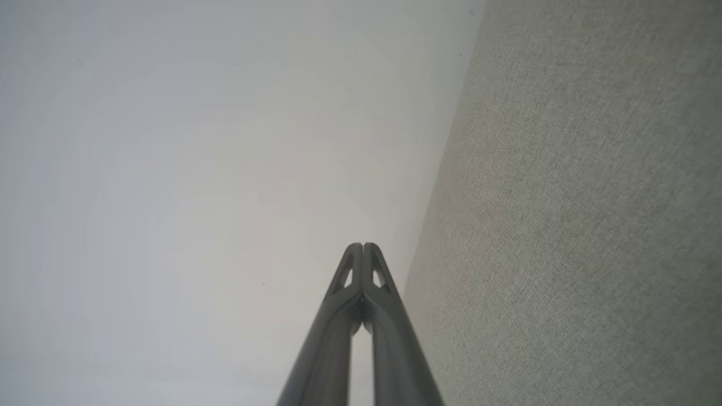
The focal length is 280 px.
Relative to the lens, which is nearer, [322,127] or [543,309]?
[543,309]

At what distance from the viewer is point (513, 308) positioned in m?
0.185

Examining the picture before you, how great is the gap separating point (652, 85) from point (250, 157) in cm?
54.1

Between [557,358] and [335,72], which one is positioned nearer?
[557,358]

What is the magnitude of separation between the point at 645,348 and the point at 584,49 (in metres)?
0.150

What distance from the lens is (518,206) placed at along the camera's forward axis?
0.190 metres

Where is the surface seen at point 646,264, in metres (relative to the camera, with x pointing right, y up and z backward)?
(0.116, -0.017, -0.110)

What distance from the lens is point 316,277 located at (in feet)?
2.151

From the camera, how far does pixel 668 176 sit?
10.5cm

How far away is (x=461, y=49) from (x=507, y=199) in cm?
42.5

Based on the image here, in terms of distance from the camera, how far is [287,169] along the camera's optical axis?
55.9 centimetres

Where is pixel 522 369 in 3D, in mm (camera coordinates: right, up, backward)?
(101, -92, -174)

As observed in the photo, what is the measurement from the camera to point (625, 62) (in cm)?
12.4

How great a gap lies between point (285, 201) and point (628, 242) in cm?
54.2

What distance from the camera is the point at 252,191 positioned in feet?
1.801

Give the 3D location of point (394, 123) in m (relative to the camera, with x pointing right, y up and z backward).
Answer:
(0.064, 0.199, -0.551)

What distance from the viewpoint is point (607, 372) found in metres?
0.123

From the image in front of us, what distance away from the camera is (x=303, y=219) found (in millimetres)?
607

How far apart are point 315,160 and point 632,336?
52.9 centimetres

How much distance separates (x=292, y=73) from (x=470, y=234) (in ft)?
1.439

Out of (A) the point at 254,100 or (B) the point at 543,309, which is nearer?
(B) the point at 543,309
